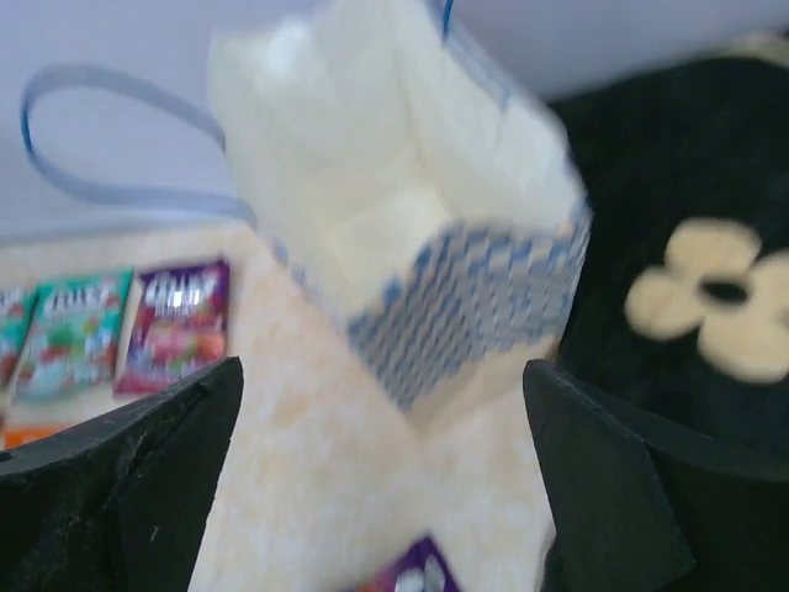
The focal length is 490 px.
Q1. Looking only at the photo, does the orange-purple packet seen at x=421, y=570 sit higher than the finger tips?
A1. No.

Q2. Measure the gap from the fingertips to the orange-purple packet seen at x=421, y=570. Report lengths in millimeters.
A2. About 341 mm.

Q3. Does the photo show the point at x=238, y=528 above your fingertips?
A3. No.

